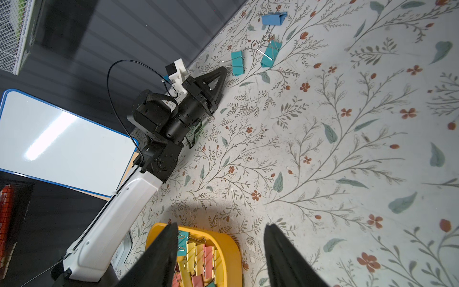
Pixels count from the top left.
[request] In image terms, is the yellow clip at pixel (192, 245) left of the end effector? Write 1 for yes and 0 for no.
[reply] 1
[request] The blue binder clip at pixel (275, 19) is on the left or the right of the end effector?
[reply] Pretty sure it's right.
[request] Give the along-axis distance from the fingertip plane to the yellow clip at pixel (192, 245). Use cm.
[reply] 15.9 centimeters.
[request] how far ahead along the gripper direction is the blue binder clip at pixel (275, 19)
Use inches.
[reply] The blue binder clip at pixel (275, 19) is 14.5 inches ahead.
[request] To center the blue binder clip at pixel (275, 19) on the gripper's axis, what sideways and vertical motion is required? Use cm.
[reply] Aligning the claw with the blue binder clip at pixel (275, 19) in the gripper's own frame takes 11.3 centimeters to the right and 15.3 centimeters up.
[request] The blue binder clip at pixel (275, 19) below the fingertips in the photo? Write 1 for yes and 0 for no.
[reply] 0.
